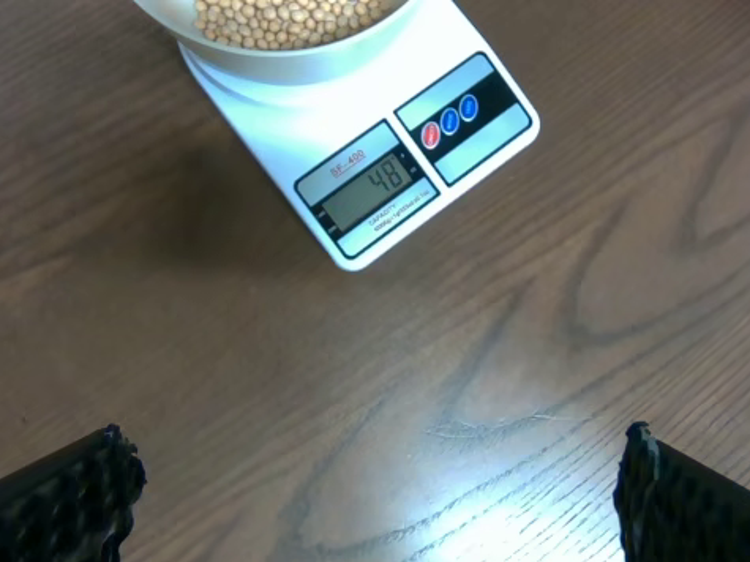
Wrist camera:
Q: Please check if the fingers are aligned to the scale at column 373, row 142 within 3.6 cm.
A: yes
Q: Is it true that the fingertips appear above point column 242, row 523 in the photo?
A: yes
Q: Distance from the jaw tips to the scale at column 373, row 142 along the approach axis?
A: 23.3 cm
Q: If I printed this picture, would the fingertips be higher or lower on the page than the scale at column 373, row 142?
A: lower
